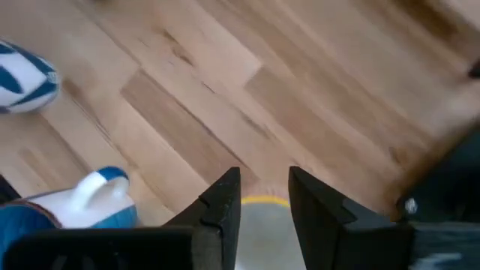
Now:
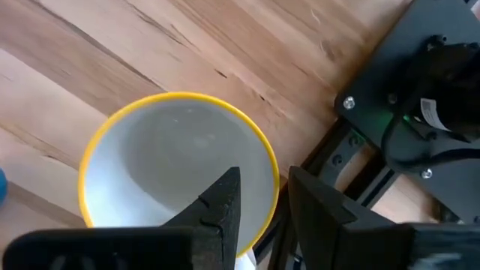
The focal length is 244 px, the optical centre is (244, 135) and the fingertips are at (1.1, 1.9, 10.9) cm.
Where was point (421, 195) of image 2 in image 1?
out of view
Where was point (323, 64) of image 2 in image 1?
[388, 166]
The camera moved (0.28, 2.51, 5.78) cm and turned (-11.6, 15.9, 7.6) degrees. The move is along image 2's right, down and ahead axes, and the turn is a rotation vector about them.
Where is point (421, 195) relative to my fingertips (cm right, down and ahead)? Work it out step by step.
Same point in image 1: out of view, so can't triangulate
Depth ≈ 24.7 cm
Right of the camera ≈ 18.1 cm
Down from the camera ≈ 6.1 cm
From the fingertips = (right, down, depth) − fingertips = (18.1, 6.1, 24.7) − (1.1, 1.9, 10.9) = (17.0, 4.2, 13.8) cm
Would closing now pinch that exact spot? no
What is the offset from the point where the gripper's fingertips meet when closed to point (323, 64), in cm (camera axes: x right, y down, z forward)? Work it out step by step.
Same point in image 1: (388, 166)
Lens distortion: small
With the camera's turn undone = (388, 166) rotated by (11.6, -15.9, -7.6) degrees = (307, 103)
Parallax in y = 103 − 64 = 39 px
Pixels from centre = 103 − 135 = -32 px
Depth = (focal length × move down − pixels from centre × move ahead) ÷ parallax = (244 × 2.51 − (-32) × 5.78) ÷ 39 = (612.44 − (-184.96)) ÷ 39 = 797.4 ÷ 39 = 20.4 cm
Right of the camera = (x − centre x) × depth ÷ focal length = (323 − 244) × 20.4 ÷ 244 = 6.6 cm
Down from the camera = (y − centre y) × depth ÷ focal length = (64 − 135) × 20.4 ÷ 244 = -5.9 cm
From the fingertips = (right, down, depth) − fingertips = (6.6, -5.9, 20.4) − (1.1, 1.9, 10.9) = (5.5, -7.8, 9.5) cm
Would closing now pinch that exact spot? no
